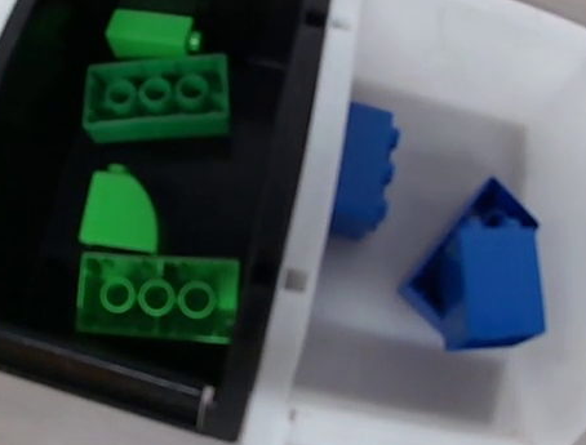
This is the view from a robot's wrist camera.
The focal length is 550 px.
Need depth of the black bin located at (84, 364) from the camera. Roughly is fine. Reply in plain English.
The distance from the camera to the black bin located at (84, 364) is 178 millimetres.

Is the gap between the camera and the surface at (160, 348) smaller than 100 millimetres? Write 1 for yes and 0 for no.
0

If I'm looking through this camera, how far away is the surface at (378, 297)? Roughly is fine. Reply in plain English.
The z-distance from the camera to the surface at (378, 297) is 230 millimetres.

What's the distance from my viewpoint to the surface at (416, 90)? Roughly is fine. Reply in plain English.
The range from the camera to the surface at (416, 90) is 249 millimetres.

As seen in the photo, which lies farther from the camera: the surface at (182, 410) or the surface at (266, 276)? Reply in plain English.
Of the surface at (182, 410) and the surface at (266, 276), the more distant from the viewpoint is the surface at (182, 410).

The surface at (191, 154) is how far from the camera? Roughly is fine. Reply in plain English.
The photo places the surface at (191, 154) at a depth of 243 millimetres.

